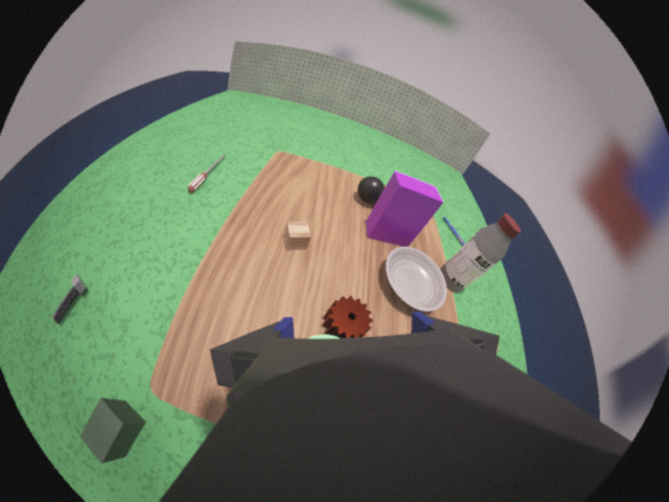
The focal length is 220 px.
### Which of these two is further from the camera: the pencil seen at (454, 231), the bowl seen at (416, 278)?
pencil

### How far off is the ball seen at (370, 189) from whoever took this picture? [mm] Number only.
304

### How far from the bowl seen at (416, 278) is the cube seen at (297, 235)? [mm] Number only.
156

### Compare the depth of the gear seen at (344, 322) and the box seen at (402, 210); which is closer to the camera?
gear

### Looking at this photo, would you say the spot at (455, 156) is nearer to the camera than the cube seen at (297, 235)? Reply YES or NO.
NO

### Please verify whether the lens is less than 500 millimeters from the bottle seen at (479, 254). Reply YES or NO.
YES

